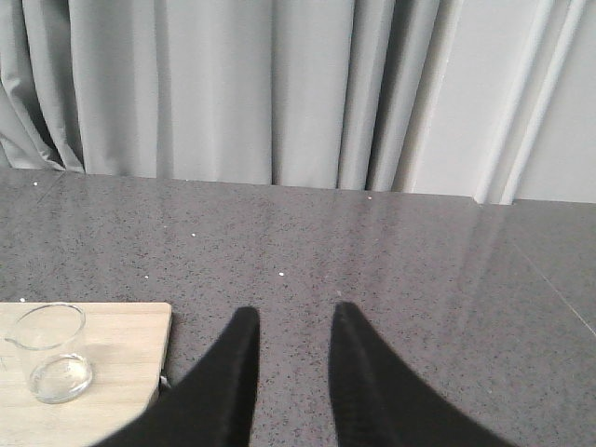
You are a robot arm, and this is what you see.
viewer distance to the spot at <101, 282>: 50.0 cm
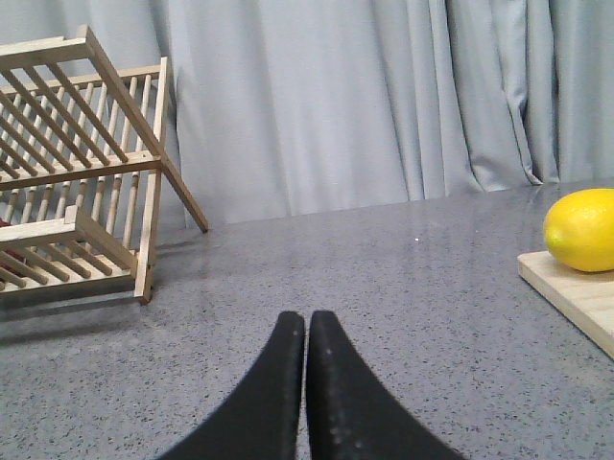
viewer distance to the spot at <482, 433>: 25.4 cm
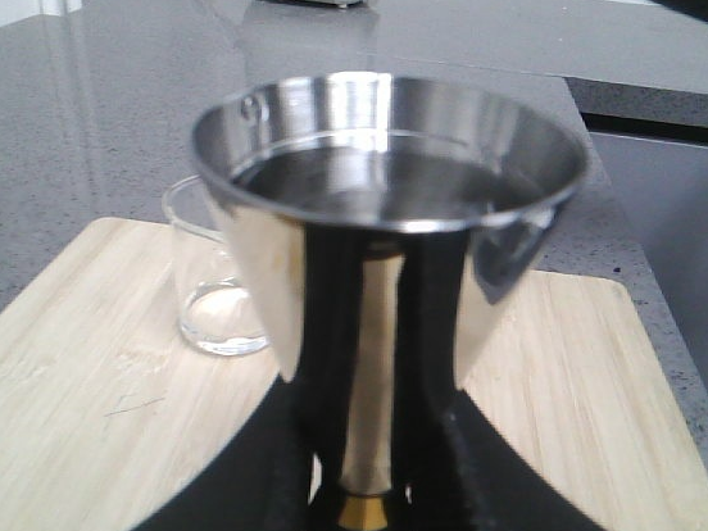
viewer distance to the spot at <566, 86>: 67.9 cm
